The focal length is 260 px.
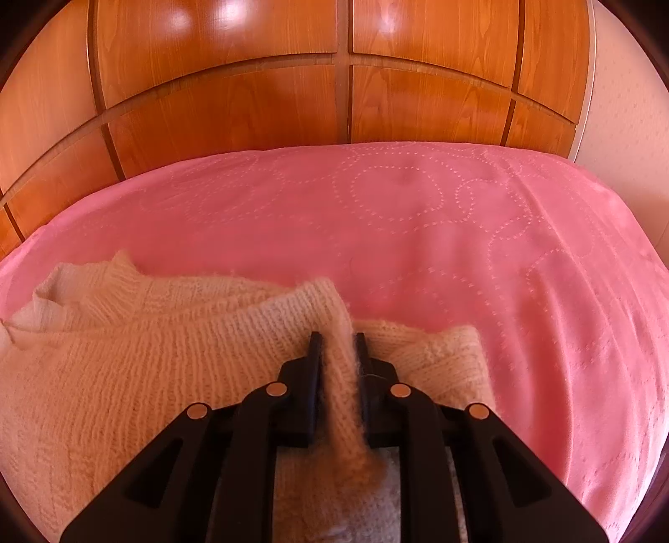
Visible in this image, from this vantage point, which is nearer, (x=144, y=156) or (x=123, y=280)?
(x=123, y=280)

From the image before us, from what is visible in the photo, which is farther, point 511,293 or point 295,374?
point 511,293

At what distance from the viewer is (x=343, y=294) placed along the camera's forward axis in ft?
0.478

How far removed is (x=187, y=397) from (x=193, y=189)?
0.754 ft

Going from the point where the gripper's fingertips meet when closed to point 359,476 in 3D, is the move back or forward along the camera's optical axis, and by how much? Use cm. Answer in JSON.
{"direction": "back", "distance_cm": 5.7}

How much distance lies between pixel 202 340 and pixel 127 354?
0.162ft

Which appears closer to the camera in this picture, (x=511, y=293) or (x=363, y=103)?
(x=511, y=293)

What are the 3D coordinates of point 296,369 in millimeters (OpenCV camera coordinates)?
(-13, 33, 91)

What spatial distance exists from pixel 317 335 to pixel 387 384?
4.2cm

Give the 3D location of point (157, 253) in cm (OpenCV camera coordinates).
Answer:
(-14.0, -2.2, 17.1)

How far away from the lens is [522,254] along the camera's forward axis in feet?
0.572

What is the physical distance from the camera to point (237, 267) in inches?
6.27

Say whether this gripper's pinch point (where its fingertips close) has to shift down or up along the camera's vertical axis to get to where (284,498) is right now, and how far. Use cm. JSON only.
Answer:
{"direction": "down", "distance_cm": 4.7}

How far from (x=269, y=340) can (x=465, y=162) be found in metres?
0.334

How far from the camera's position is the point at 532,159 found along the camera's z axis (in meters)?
0.346

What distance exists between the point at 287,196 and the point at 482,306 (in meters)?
0.178

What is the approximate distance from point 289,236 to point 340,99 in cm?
29.0

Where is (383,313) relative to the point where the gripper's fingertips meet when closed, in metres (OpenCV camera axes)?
(0.026, -0.019, 0.008)

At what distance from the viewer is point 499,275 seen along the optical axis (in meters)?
0.157

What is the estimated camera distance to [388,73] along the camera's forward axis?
305 millimetres

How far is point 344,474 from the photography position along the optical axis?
0.074 m

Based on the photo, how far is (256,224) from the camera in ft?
0.625

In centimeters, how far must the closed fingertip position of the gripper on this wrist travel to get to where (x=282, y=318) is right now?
3.2

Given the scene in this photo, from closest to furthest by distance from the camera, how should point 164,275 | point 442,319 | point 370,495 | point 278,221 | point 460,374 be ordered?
1. point 370,495
2. point 460,374
3. point 442,319
4. point 164,275
5. point 278,221

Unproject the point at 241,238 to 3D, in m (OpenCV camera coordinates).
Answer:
(-0.067, -0.031, 0.180)

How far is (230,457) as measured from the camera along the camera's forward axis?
0.163ft

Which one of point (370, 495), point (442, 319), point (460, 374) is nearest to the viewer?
point (370, 495)
